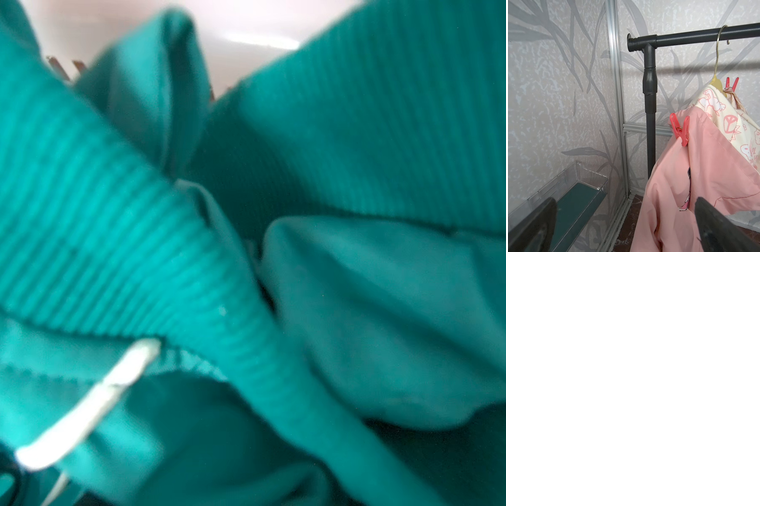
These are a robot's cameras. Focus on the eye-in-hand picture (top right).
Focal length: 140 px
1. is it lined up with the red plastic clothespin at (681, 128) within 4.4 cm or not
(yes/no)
No
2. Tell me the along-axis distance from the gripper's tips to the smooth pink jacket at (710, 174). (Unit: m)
The smooth pink jacket at (710, 174) is 0.137 m ahead.
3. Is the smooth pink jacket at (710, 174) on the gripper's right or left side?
Pretty sure it's right.
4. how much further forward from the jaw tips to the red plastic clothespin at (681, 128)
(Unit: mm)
151 mm forward.
